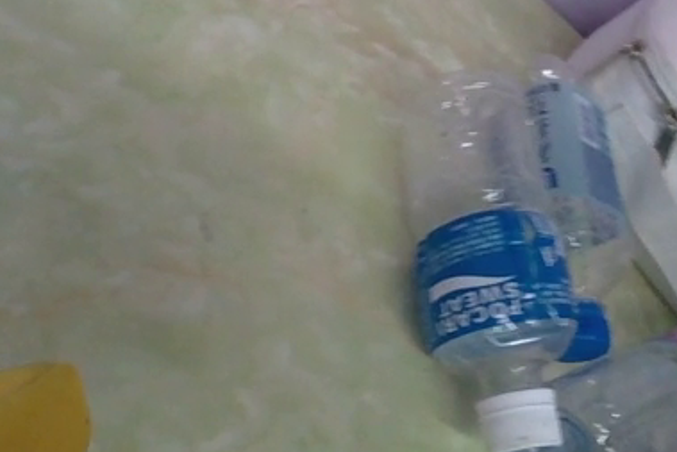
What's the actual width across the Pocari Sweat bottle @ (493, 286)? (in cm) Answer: Approximately 6.0 cm
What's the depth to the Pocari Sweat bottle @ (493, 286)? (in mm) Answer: Approximately 270 mm
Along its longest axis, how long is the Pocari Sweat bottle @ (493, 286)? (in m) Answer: Approximately 0.159 m
